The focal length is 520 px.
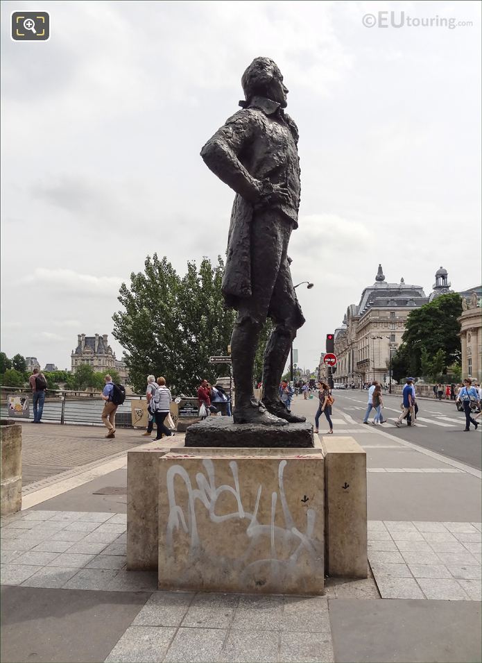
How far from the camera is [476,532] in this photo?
4.99 m

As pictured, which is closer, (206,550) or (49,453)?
(206,550)

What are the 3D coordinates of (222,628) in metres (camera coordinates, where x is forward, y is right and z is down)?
(2.84, -0.10, 1.61)

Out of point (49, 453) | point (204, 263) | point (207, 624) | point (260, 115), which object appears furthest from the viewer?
point (204, 263)

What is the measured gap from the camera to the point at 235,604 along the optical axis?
311 cm

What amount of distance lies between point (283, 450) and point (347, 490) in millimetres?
528

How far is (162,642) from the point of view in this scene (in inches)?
106

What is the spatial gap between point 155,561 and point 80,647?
104cm

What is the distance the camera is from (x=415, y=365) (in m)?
71.5

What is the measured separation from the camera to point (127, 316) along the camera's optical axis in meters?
27.8

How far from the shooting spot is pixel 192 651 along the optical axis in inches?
103

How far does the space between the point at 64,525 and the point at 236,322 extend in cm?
271

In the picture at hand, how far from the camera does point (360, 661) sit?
255 cm

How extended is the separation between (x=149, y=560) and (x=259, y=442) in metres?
1.16

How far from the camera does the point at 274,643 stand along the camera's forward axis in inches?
106

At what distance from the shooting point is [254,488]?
3299mm

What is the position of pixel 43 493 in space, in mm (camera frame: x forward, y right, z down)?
(6613, -2495, 2049)

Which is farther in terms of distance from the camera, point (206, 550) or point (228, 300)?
point (228, 300)

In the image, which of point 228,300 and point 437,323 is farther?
point 437,323

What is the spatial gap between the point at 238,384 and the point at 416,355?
72043 mm

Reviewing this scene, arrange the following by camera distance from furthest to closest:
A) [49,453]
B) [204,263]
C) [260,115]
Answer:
[204,263] → [49,453] → [260,115]

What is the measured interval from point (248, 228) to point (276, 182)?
1.40 feet

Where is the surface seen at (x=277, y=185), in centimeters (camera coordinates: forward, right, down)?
(386, 27, -108)
